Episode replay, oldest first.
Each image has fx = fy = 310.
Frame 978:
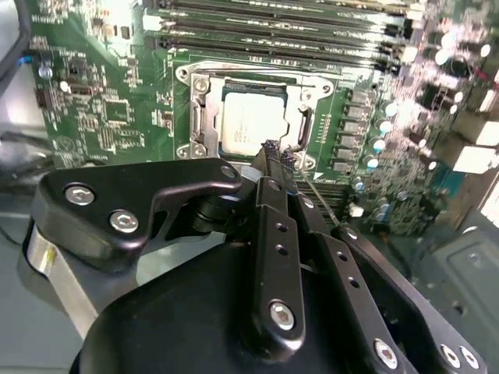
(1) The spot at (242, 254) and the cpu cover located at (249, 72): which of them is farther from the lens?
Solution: cpu cover located at (249, 72)
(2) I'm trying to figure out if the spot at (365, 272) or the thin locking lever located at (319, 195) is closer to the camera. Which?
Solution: spot at (365, 272)
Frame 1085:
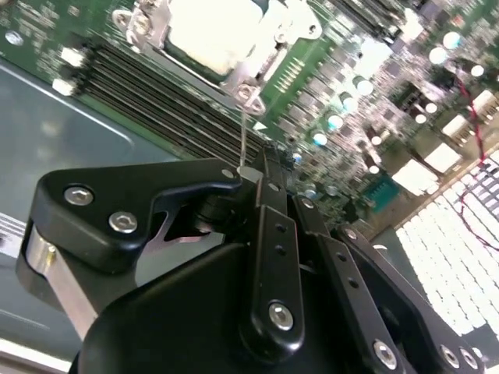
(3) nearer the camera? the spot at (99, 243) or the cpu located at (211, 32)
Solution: spot at (99, 243)
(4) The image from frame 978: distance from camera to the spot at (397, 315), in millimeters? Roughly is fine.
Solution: 93
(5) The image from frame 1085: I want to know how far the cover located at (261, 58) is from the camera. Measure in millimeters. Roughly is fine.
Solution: 179
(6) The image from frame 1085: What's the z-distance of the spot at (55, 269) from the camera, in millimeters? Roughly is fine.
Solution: 72
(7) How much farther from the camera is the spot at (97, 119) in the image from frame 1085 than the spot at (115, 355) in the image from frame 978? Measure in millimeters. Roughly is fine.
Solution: 155
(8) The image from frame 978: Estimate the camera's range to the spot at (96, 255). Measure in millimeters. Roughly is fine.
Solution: 67
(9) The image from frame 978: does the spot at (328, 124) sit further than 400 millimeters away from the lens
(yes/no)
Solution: No
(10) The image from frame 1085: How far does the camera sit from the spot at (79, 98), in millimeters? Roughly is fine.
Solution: 201
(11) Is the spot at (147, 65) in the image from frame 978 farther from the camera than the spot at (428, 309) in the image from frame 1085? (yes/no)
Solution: Yes
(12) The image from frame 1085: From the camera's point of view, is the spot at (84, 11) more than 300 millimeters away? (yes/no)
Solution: No
